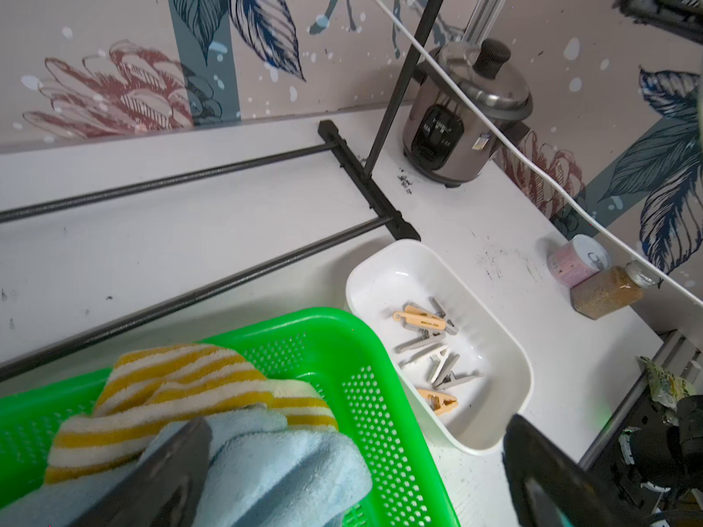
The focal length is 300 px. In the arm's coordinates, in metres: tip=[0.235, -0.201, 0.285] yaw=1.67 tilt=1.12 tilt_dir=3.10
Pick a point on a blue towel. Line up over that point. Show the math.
Blue towel: pixel (277, 470)
Spot straight below the gripper: (299, 463)
Gap right in the picture ≈ -0.016 m
Gap up in the picture ≈ -0.004 m
Picture right, in the arm's axes = (cos(yaw), sin(yaw)) = (cos(1.67), sin(1.67)) = (-0.099, 0.995)
Picture up, in the arm's axes = (-sin(yaw), cos(yaw)) = (-0.995, -0.099)
Move = gap right × picture right + gap up × picture up = -0.016 × (-0.099, 0.995) + (-0.004) × (-0.995, -0.099) = (0.006, -0.016) m
Goal = tip + move = (0.235, -0.201) + (0.006, -0.016) = (0.241, -0.217) m
Length of the move = √(0.006² + (-0.016)²) = 0.017 m
Lined up before the move (within 0.02 m)? 0.017 < 0.02, so yes
